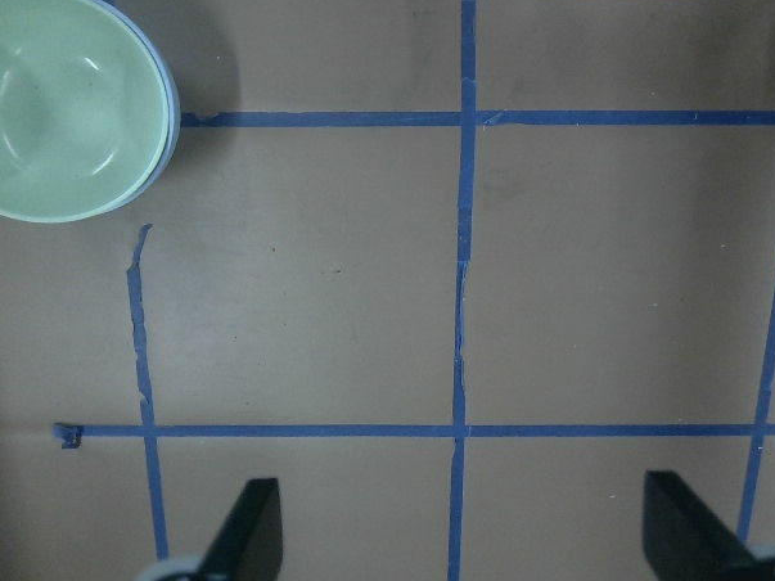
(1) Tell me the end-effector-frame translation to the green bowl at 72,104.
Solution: Expressed in the hand's own frame, the displacement to the green bowl at 72,104 is 24.6 cm to the left, 14.4 cm up and 26.3 cm forward.
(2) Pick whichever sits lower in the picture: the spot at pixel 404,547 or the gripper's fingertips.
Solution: In the picture, the spot at pixel 404,547 appears lower than the gripper's fingertips.
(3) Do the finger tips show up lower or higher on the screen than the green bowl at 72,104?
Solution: In the shot, the finger tips appear lower than the green bowl at 72,104.
